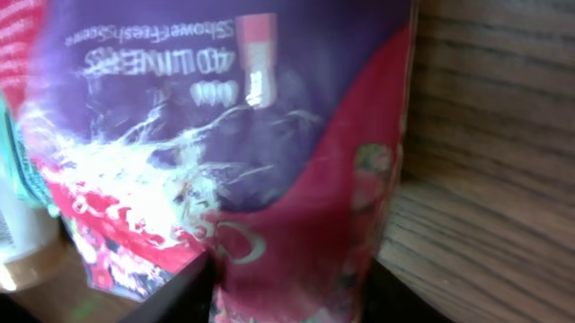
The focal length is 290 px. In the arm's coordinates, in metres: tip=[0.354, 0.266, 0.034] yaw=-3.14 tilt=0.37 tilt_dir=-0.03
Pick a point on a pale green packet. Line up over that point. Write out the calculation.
Pale green packet: at (27, 182)
Where the gripper would land: (284, 267)
Error right in the picture ≈ -0.141 m
Error up in the picture ≈ 0.001 m
Picture right, in the arm's axes = (cos(yaw), sin(yaw)) = (cos(-3.14), sin(-3.14)) = (-1.000, -0.002)
Picture up, in the arm's axes = (-sin(yaw), cos(yaw)) = (0.002, -1.000)
Move = error right × picture right + error up × picture up = -0.141 × (-1.000, -0.002) + 0.001 × (0.002, -1.000) = (0.141, -0.001) m
Goal = tip + move = (0.354, 0.266) + (0.141, -0.001) = (0.495, 0.265) m
Length of the move = √(0.141² + (-0.001)²) = 0.141 m
Lined up before the move (within 0.02 m)? 0.141 ≥ 0.02, so no
